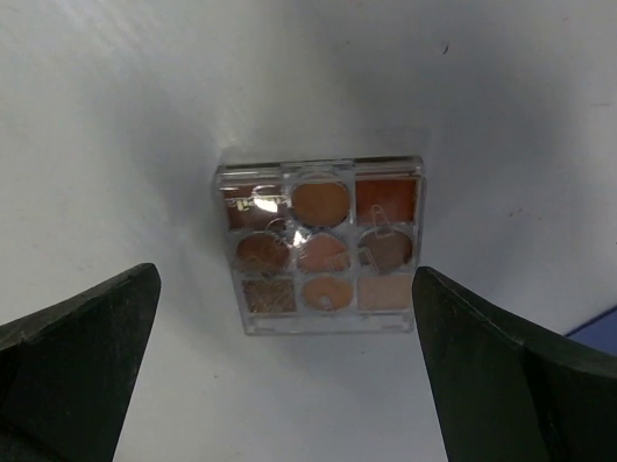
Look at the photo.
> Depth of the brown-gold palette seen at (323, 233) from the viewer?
15.6 cm
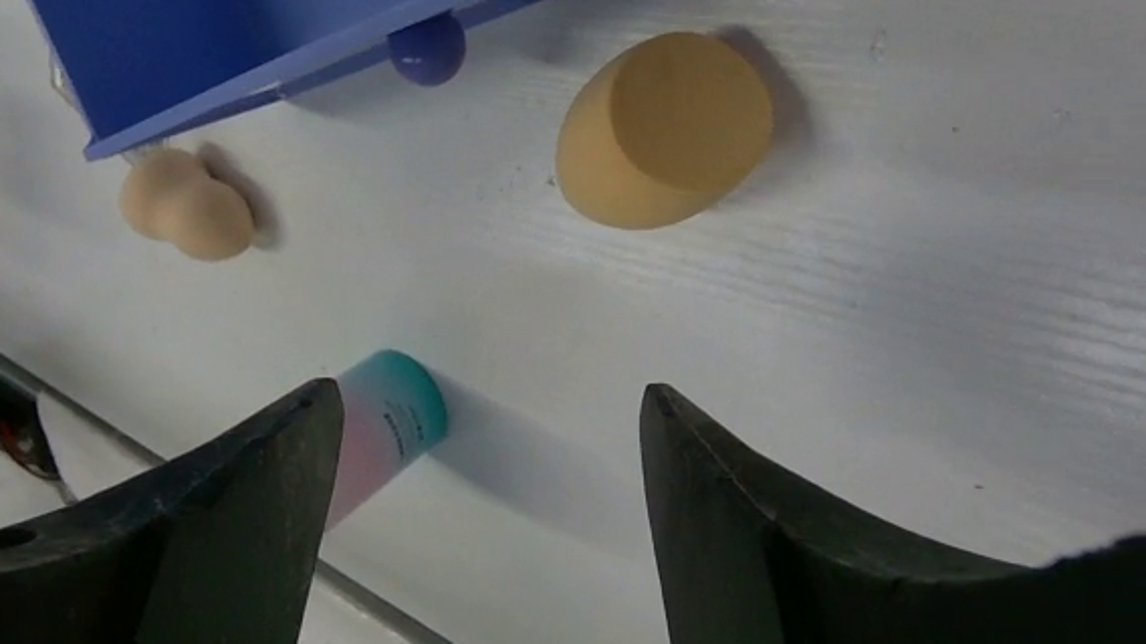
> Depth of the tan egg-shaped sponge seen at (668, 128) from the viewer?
16.9 cm
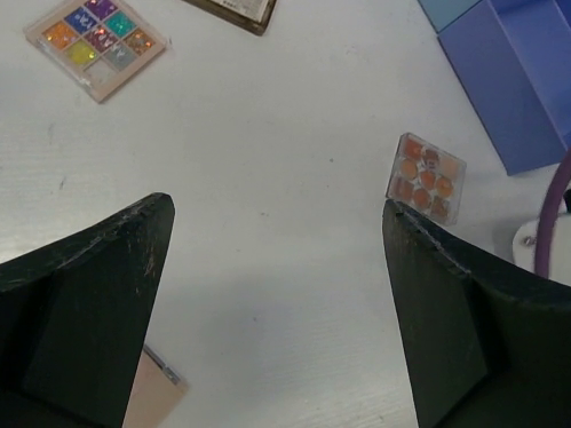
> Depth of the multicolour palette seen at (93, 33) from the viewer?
33.1 cm
